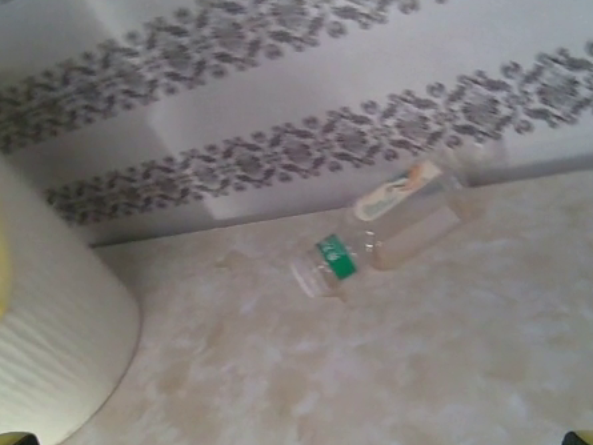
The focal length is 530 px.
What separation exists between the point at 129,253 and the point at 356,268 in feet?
1.186

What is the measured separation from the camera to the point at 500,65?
41.8 cm

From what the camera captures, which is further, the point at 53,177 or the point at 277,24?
the point at 53,177

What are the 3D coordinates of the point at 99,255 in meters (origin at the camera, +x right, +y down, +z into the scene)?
(-0.275, 0.046, 0.729)

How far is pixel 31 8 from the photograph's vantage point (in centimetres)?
48.7

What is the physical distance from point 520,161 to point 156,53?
345 millimetres

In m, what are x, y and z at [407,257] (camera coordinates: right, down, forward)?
(0.098, 0.032, 0.466)

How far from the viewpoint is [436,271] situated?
0.440 meters

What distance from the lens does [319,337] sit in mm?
449

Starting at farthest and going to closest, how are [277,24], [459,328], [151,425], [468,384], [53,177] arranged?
[53,177] > [151,425] > [277,24] > [459,328] > [468,384]

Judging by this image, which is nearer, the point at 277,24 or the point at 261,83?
the point at 277,24

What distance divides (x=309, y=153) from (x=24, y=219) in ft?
0.892

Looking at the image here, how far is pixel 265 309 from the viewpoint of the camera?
50.3cm

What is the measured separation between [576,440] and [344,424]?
0.318 meters

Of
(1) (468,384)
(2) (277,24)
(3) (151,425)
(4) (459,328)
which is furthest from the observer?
(3) (151,425)

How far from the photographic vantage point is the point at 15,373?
44.7 cm

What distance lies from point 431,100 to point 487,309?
0.184 meters

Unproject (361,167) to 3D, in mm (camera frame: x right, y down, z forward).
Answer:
(65, -54, 529)

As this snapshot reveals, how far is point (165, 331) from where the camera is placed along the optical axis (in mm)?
550

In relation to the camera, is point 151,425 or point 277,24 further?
point 151,425

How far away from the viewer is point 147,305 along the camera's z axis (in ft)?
1.959

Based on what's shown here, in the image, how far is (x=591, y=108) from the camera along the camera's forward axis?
0.423 metres

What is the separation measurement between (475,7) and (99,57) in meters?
0.340
